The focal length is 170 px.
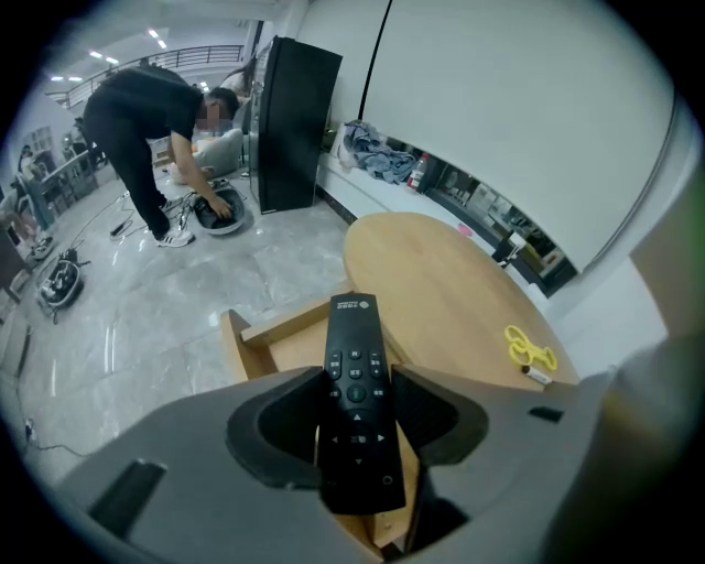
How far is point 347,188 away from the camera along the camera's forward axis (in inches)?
40.42

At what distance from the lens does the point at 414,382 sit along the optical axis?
71 mm

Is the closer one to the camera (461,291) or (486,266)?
(461,291)

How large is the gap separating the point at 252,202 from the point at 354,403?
141.4cm

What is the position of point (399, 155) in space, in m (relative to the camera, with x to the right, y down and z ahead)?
(0.266, -0.773, 0.863)

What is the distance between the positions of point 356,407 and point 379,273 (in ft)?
0.624

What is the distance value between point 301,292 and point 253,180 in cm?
88.9

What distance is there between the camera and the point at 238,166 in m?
1.395

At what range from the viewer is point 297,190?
102.3 cm

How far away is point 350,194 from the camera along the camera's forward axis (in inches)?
40.19

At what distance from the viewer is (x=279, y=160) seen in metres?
0.801

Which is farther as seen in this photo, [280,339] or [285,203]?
[285,203]

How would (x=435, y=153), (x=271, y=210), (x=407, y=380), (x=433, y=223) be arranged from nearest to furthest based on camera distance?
1. (x=407, y=380)
2. (x=433, y=223)
3. (x=435, y=153)
4. (x=271, y=210)

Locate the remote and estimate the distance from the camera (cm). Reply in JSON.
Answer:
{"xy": [356, 375], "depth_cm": 9.6}

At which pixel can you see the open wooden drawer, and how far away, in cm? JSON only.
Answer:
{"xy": [275, 342], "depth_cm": 25.8}

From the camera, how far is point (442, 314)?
0.230 metres

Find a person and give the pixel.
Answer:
(153, 120)

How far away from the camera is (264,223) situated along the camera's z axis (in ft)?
3.106

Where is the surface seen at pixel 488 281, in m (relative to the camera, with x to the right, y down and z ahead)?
(0.321, 0.000, 0.342)

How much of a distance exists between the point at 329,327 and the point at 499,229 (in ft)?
3.953
